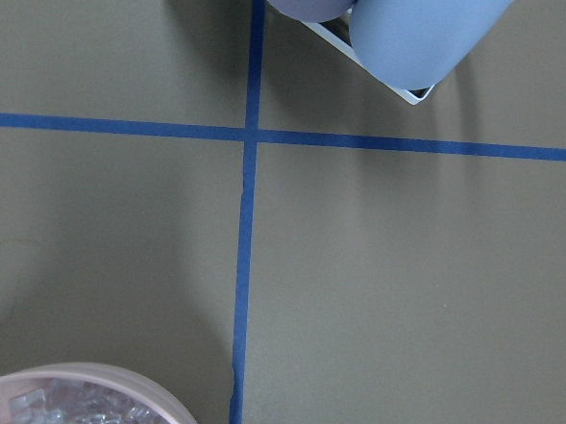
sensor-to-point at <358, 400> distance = 35.6 centimeters.
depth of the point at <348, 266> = 35.5 centimeters.
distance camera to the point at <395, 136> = 35.7 centimeters.
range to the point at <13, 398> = 30.7 centimeters.
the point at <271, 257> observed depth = 35.2 centimeters.
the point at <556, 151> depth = 36.4 centimeters.
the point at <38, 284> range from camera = 34.3 centimeters.
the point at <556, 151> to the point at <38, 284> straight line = 42.7 centimeters.
